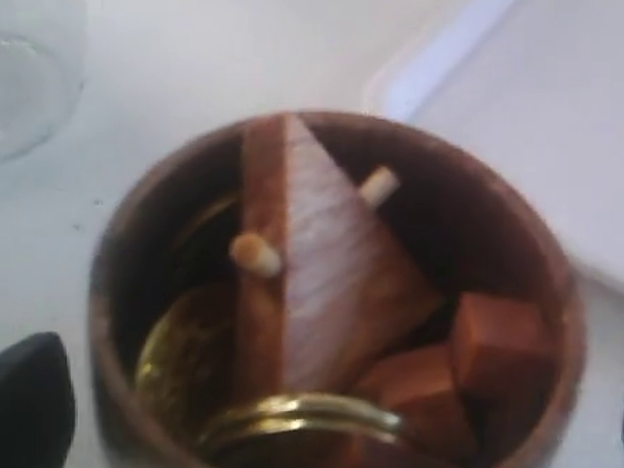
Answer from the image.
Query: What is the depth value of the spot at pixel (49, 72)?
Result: 21.6 cm
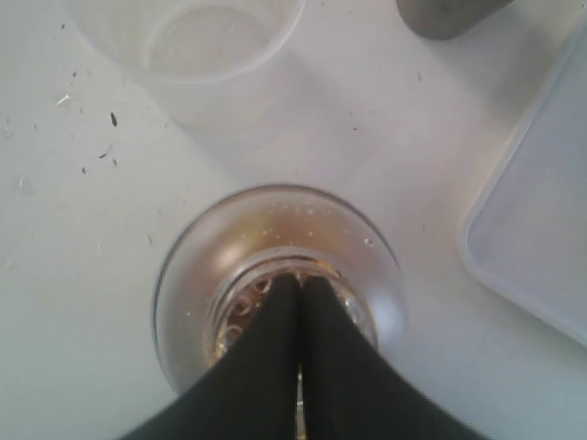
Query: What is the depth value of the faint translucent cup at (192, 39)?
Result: 29.4 cm
